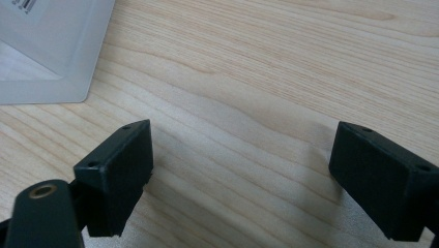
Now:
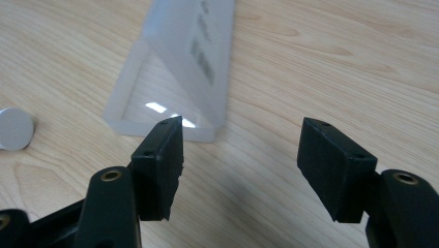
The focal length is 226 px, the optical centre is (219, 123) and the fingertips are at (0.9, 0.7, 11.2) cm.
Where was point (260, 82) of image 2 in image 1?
[157, 25]
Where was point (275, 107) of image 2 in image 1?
[173, 53]
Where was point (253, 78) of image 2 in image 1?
[147, 22]
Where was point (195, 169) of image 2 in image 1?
[56, 137]
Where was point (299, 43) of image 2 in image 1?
out of view
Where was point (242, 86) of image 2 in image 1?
[132, 32]
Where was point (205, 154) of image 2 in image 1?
[74, 117]
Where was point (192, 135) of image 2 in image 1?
[55, 95]
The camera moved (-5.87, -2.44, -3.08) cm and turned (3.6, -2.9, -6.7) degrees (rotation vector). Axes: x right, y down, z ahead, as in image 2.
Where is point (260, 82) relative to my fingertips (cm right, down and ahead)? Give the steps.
Same point in image 1: (157, 25)
Lens distortion: small
With the camera's turn undone = (157, 25) rotated by (-3.6, 2.9, 6.7) degrees = (181, 37)
Shift in x = 181 - 260 = -79 px
Pixels from centre = 181 - 219 = -38 px
Depth = (focal length · move right - pixels from centre · move ahead) / shift = (226 · (-5.87) - (-38) · (-3.08)) / (-79) = (-1326.62 - 117.04) / (-79) = -1443.66 / (-79) = 18.3 cm
Right of the camera = (x - centre x) · depth / focal length = (260 - 219) · 18.3 / 226 = 3.3 cm
Down from the camera = (y - centre y) · depth / focal length = (82 - 123) · 18.3 / 226 = -3.3 cm
From the fingertips = (right, down, depth) - fingertips = (3.3, -3.3, 18.3) - (0.9, 0.7, 11.2) = (2.4, -4.0, 7.1) cm
Is that point where the fingertips would close? no
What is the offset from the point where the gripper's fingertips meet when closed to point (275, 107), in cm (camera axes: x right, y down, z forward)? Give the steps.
Same point in image 1: (173, 53)
Lens distortion: small
With the camera's turn undone = (173, 53) rotated by (-3.6, 2.9, 6.7) degrees = (193, 65)
Shift in x = 193 - 275 = -82 px
Pixels from centre = 193 - 219 = -26 px
Depth = (focal length · move right - pixels from centre · move ahead) / shift = (226 · (-5.87) - (-26) · (-3.08)) / (-82) = (-1326.62 - 80.08) / (-82) = -1406.7 / (-82) = 17.2 cm
Right of the camera = (x - centre x) · depth / focal length = (275 - 219) · 17.2 / 226 = 4.3 cm
Down from the camera = (y - centre y) · depth / focal length = (107 - 123) · 17.2 / 226 = -1.2 cm
From the fingertips = (right, down, depth) - fingertips = (4.3, -1.2, 17.2) - (0.9, 0.7, 11.2) = (3.4, -1.9, 6.0) cm
Is that point where the fingertips would close? no
